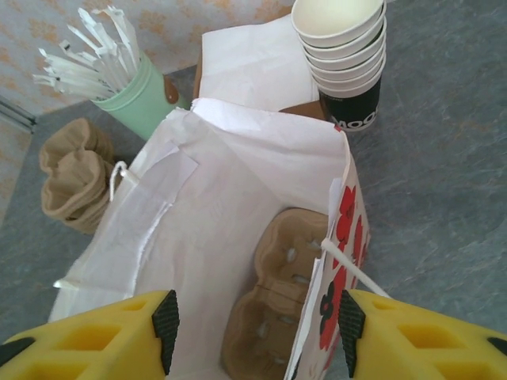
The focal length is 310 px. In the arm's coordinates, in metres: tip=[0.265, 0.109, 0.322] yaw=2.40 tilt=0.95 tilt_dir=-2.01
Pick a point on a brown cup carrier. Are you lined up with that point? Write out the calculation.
Brown cup carrier: pixel (285, 309)
Going straight down, the gripper lands at: (309, 313)
Error right in the image ≈ -0.074 m
Error up in the image ≈ 0.015 m
Image right, in the arm's axes = (cos(yaw), sin(yaw)) = (cos(2.40), sin(2.40)) = (-0.737, 0.675)
Image up, in the arm's axes = (-sin(yaw), cos(yaw)) = (-0.675, -0.737)
Move = error right × image right + error up × image up = -0.074 × (-0.737, 0.675) + 0.015 × (-0.675, -0.737) = (0.044, -0.061) m
Goal = tip + move = (0.265, 0.109) + (0.044, -0.061) = (0.309, 0.048) m
Distance to move = √(0.044² + (-0.061)²) = 0.075 m
Lined up (within 0.02 m)? 0.075 ≥ 0.02, so no
